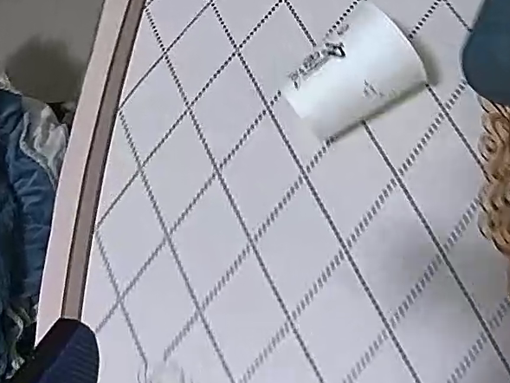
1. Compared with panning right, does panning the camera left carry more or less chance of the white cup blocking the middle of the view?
less
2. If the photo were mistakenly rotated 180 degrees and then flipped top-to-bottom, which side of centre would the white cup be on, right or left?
left
